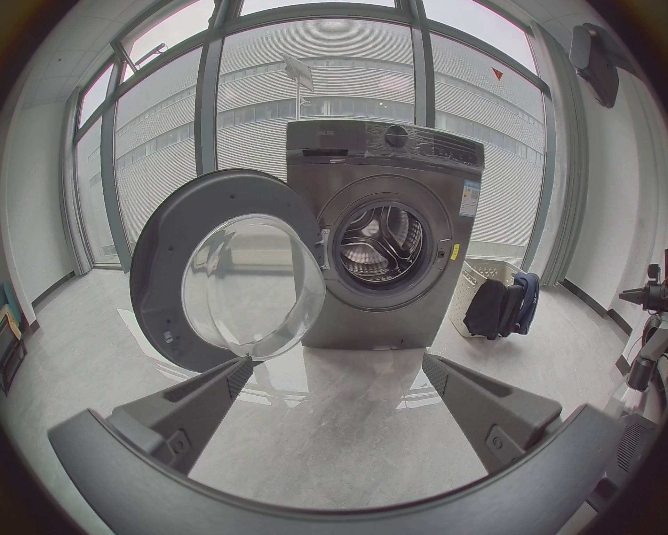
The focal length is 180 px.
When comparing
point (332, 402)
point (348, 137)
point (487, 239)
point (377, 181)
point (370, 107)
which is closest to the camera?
point (348, 137)

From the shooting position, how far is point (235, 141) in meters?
1.016

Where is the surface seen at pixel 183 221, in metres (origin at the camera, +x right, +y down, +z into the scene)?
(-0.223, -0.069, 0.217)

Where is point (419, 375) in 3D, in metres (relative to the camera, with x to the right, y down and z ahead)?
(0.344, 0.435, 0.620)

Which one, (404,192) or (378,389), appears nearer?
(404,192)

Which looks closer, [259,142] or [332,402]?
[332,402]

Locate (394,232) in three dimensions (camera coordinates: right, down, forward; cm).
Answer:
(19.4, -11.2, 55.5)

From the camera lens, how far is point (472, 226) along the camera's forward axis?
48.8 centimetres

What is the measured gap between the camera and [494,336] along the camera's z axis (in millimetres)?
654

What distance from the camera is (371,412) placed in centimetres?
50.4

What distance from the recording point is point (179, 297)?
0.238m

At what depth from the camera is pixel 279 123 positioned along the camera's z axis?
0.969m

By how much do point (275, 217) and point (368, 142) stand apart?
1.004 ft

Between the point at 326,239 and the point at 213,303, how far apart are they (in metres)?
0.344

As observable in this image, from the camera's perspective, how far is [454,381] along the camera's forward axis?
6.6 cm

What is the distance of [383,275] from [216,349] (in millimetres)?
539

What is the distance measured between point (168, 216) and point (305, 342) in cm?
67.8

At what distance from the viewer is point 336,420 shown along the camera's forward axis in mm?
481

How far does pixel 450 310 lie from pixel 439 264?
0.537 meters

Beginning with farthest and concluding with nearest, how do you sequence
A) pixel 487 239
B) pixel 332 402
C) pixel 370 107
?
pixel 487 239, pixel 370 107, pixel 332 402

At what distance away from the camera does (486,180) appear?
1.095 meters

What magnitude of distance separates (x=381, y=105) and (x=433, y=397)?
5.136 feet

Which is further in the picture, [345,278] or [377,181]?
[345,278]
